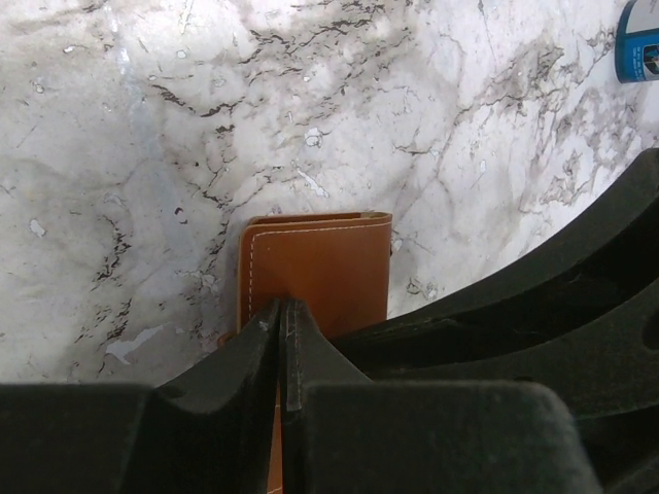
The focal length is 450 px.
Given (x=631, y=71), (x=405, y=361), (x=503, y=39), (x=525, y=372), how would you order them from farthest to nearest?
(x=631, y=71)
(x=503, y=39)
(x=405, y=361)
(x=525, y=372)

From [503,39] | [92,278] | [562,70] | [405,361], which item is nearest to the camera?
[92,278]

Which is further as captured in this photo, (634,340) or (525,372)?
(525,372)

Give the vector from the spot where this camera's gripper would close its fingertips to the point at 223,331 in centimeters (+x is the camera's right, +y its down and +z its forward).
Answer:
(-2.2, 1.0, 1.0)

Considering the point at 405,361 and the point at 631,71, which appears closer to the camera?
the point at 405,361

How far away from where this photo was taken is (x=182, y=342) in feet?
0.483

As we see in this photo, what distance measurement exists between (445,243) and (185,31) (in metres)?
0.169

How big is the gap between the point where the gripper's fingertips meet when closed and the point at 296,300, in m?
0.006

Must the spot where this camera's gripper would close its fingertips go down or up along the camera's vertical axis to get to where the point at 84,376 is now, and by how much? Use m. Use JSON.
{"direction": "down", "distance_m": 0.018}

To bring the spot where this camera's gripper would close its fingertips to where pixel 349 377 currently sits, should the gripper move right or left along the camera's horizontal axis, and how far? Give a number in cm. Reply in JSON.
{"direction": "right", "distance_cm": 2.0}

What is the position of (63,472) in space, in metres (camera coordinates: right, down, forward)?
(-0.018, 0.015, 0.028)

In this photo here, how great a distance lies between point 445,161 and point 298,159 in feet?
0.324

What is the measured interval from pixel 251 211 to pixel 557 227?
0.282 metres

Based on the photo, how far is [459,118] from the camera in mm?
238

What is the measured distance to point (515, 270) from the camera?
0.130 m

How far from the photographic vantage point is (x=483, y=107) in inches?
9.91

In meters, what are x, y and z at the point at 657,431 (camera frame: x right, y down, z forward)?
(0.060, 0.034, 0.084)

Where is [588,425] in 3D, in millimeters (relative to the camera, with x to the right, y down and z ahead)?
(53, 37, 94)

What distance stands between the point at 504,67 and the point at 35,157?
243 millimetres

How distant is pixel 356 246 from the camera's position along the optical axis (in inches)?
6.89

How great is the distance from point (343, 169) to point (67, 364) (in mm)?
122

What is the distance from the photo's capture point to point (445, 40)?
0.218 metres

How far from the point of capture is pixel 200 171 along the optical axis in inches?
5.57

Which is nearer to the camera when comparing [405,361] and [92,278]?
[92,278]

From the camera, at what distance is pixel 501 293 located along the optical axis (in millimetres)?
127

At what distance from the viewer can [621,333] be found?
0.084m

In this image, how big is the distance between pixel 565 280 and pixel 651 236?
2.0 centimetres
